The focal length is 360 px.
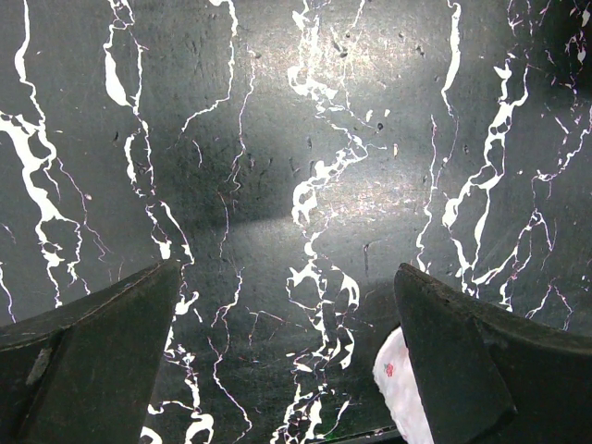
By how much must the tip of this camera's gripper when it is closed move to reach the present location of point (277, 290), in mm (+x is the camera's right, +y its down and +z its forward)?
(-6, 26, 98)

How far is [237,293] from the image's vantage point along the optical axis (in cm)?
24.2

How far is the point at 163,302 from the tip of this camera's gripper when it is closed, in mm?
48

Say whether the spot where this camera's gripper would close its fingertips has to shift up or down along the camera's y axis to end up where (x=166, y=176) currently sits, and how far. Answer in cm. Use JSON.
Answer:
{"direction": "up", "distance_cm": 4.7}

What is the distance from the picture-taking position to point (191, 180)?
0.215 m

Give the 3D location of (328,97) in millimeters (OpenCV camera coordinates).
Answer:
(24, -75, 215)

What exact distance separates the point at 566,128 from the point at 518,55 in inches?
2.59

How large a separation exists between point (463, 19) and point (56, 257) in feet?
0.926

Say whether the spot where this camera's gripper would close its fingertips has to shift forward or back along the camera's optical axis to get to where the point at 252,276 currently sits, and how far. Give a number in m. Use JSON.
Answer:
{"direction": "forward", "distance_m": 0.091}

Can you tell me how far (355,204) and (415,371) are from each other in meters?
0.131

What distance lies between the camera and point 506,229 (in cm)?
26.6

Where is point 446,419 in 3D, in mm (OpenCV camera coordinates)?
(43, 54, 99)

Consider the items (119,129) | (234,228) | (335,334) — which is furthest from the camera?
(335,334)

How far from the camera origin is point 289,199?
22.9 cm

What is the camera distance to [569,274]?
290 mm

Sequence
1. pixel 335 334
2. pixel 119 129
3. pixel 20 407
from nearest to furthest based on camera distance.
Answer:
pixel 20 407 < pixel 119 129 < pixel 335 334

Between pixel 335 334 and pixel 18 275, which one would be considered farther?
pixel 335 334

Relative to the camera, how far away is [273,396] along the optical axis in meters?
0.273

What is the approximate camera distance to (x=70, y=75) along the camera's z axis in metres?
0.187

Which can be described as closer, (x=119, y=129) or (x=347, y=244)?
(x=119, y=129)

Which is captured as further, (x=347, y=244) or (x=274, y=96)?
(x=347, y=244)

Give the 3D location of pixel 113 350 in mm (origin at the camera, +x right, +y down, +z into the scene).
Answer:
(-47, 34, 96)

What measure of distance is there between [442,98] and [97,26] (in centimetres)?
20.1

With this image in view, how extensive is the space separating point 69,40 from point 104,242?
0.110 m

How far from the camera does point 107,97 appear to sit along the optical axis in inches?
7.63

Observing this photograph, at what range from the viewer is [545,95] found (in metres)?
0.240

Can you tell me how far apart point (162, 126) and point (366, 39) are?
0.128 m
